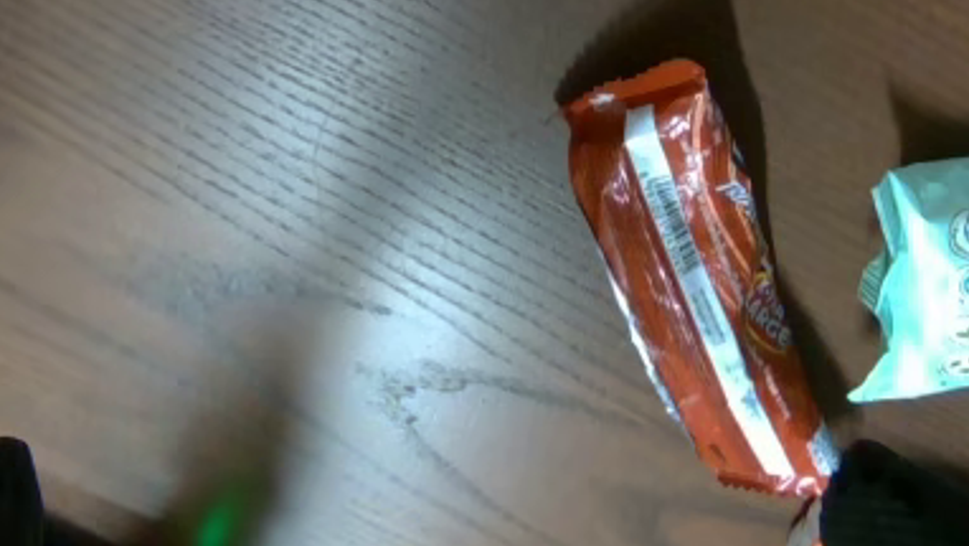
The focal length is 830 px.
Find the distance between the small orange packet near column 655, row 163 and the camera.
23 centimeters.
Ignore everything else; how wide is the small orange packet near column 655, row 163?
5 centimeters.
